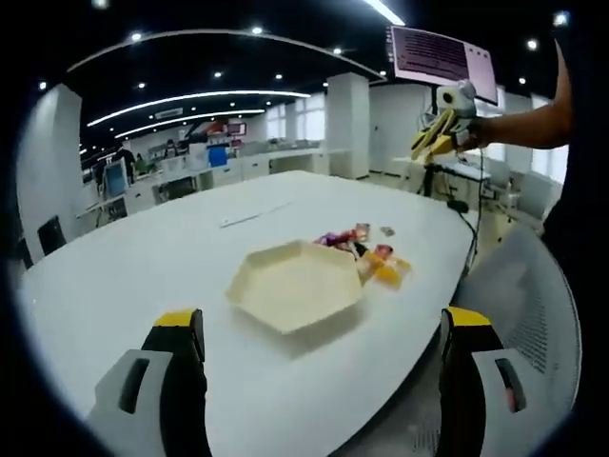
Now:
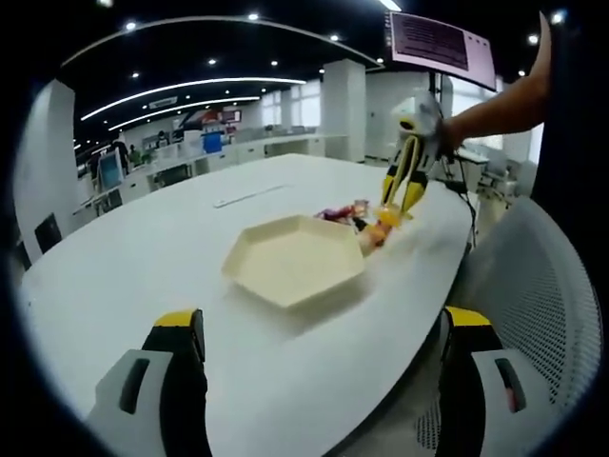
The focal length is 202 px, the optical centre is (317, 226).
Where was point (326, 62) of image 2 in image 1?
[330, 75]
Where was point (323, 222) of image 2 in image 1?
[324, 248]
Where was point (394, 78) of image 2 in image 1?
[397, 91]
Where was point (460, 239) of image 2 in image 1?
[458, 261]
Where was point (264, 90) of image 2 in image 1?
[268, 104]
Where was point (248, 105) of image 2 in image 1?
[253, 118]
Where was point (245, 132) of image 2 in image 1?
[250, 146]
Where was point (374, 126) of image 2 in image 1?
[377, 140]
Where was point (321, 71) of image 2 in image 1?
[324, 85]
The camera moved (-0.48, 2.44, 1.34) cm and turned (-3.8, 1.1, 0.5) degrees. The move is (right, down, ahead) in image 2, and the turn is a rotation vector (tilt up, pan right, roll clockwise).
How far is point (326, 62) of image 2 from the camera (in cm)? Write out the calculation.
Same point in image 1: (330, 75)
Lens distortion: too large to triangulate
Depth ≈ 376.9 cm
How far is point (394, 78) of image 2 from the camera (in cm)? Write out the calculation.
Same point in image 1: (397, 91)
Lens distortion: too large to triangulate
Depth ≈ 357.3 cm
